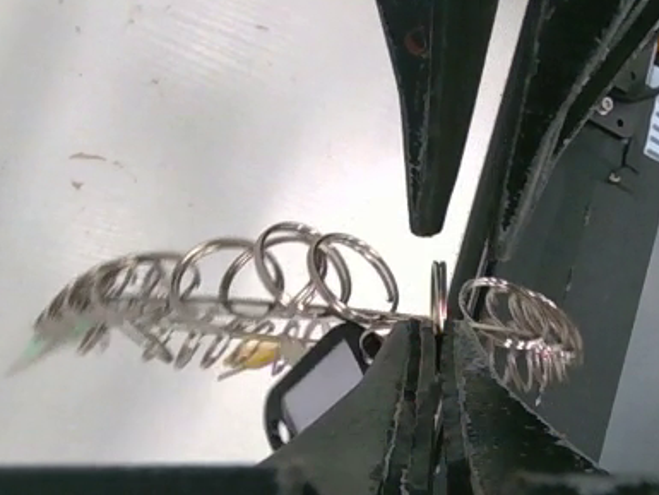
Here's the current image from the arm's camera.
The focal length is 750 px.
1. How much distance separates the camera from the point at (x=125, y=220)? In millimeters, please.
It's roughly 432 mm from the lens.
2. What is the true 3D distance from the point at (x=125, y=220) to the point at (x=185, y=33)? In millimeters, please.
113 mm
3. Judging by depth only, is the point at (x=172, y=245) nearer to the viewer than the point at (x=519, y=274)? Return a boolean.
True
